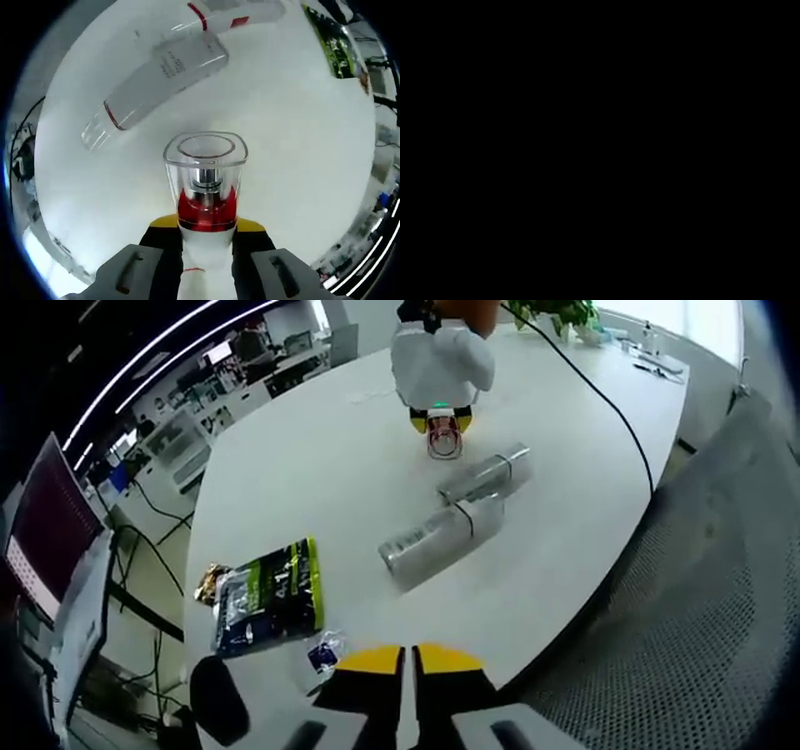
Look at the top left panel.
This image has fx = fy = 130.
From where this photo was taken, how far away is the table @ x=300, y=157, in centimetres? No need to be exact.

12 cm

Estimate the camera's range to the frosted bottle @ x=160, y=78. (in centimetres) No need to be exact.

6 cm

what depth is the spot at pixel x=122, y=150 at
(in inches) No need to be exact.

4 in

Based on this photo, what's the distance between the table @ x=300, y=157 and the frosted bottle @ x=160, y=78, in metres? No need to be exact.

0.15 m

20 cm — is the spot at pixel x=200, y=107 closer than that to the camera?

Yes

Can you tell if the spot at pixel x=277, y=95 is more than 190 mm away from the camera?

No

